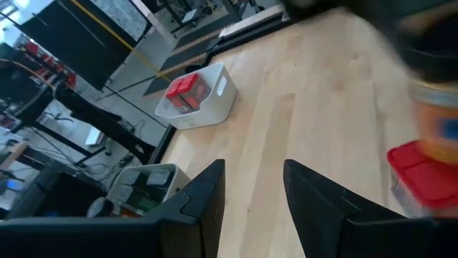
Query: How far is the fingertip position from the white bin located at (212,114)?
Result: around 44.1 centimetres
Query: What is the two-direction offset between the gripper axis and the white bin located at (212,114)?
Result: left 5.6 centimetres, then down 9.2 centimetres
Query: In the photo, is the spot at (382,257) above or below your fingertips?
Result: below
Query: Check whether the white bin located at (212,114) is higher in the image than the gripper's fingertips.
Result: yes
